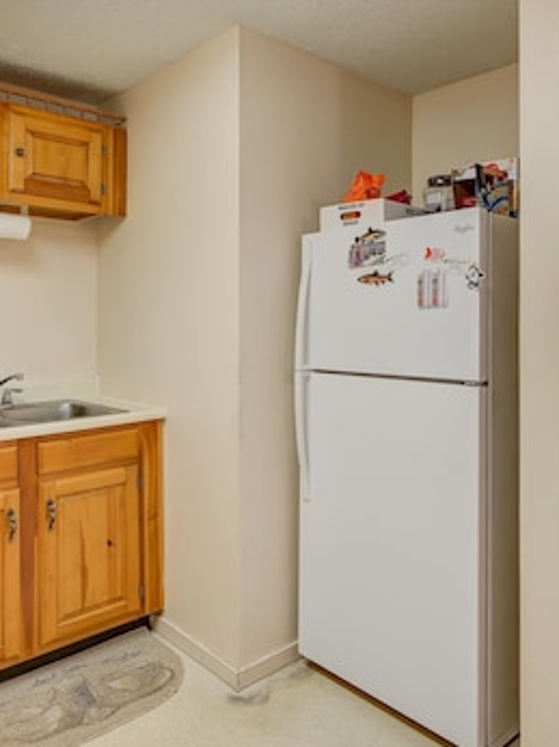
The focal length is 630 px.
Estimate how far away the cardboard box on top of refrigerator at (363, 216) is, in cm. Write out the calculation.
Opposite edges: (318, 220), (420, 209)
True span ≈ 34.9 cm
Span in the image = √((420 - 318)² + (220 - 209)²) = 103 px
Depth = focal length × true span / span in the image = 630 × 34.9 / 103 = 213.5 cm
